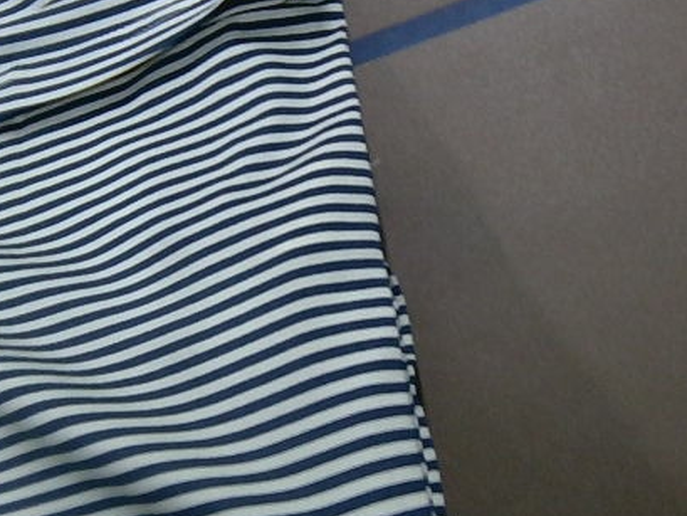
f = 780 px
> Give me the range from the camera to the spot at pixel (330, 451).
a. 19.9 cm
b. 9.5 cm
a.
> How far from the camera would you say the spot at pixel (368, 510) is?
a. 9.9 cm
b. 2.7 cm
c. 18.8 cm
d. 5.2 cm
c.
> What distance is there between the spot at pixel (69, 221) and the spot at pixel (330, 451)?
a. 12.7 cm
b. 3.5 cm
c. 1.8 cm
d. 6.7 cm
a.
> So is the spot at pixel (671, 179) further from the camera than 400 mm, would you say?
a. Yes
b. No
b.
